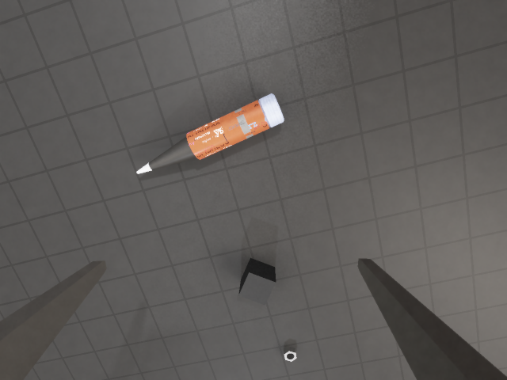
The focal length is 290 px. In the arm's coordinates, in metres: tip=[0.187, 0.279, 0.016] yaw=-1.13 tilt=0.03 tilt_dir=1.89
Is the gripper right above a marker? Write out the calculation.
Marker: pixel (221, 133)
Going straight down, the gripper lands at: (246, 192)
Offset right in the image ≈ -0.014 m
Offset up in the image ≈ 0.043 m
Image right, in the arm's axes = (cos(yaw), sin(yaw)) = (cos(-1.13), sin(-1.13)) = (0.427, -0.904)
Image up, in the arm's axes = (-sin(yaw), cos(yaw)) = (0.904, 0.427)
Move = offset right × image right + offset up × image up = -0.014 × (0.427, -0.904) + 0.043 × (0.904, 0.427) = (0.033, 0.031) m
Target = tip + move = (0.187, 0.279) + (0.033, 0.031) = (0.220, 0.310) m
Distance to move = √(0.033² + 0.031²) = 0.045 m
Lined up (within 0.02 m)? 0.045 ≥ 0.02, so no
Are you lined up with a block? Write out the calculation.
Block: pixel (257, 281)
Going straight down, the gripper lands at: (246, 192)
Offset right in the image ≈ 0.007 m
Offset up in the image ≈ -0.060 m
Image right, in the arm's axes = (cos(yaw), sin(yaw)) = (cos(-1.13), sin(-1.13)) = (0.427, -0.904)
Image up, in the arm's axes = (-sin(yaw), cos(yaw)) = (0.904, 0.427)
Move = offset right × image right + offset up × image up = 0.007 × (0.427, -0.904) + (-0.060) × (0.904, 0.427) = (-0.051, -0.032) m
Target = tip + move = (0.187, 0.279) + (-0.051, -0.032) = (0.136, 0.247) m
Distance to move = √((-0.051)² + (-0.032)²) = 0.060 m
Lined up (within 0.02 m)? 0.060 ≥ 0.02, so no
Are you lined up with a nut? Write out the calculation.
Nut: pixel (290, 356)
Going straight down, the gripper lands at: (246, 192)
Offset right in the image ≈ 0.033 m
Offset up in the image ≈ -0.143 m
Image right, in the arm's axes = (cos(yaw), sin(yaw)) = (cos(-1.13), sin(-1.13)) = (0.427, -0.904)
Image up, in the arm's axes = (-sin(yaw), cos(yaw)) = (0.904, 0.427)
Move = offset right × image right + offset up × image up = 0.033 × (0.427, -0.904) + (-0.143) × (0.904, 0.427) = (-0.115, -0.091) m
Target = tip + move = (0.187, 0.279) + (-0.115, -0.091) = (0.072, 0.188) m
Distance to move = √((-0.115)² + (-0.091)²) = 0.147 m
Lined up (within 0.02 m)? 0.147 ≥ 0.02, so no
